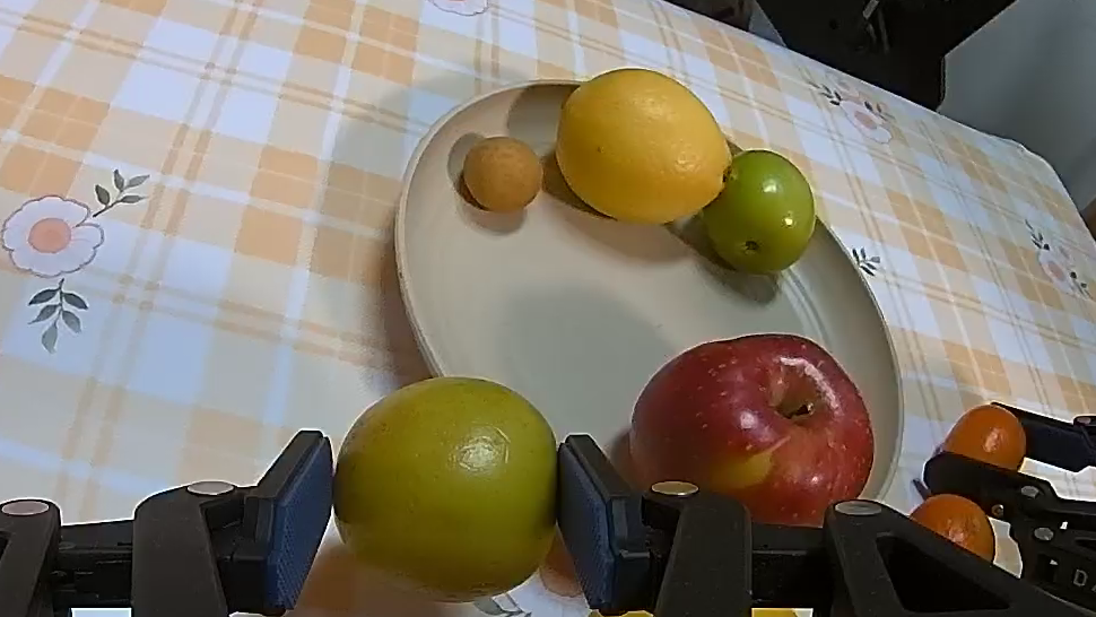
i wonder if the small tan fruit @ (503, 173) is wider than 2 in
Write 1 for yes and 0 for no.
0
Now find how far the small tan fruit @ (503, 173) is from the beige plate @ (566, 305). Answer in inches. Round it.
2 in.
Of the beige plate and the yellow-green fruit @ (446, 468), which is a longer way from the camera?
The beige plate.
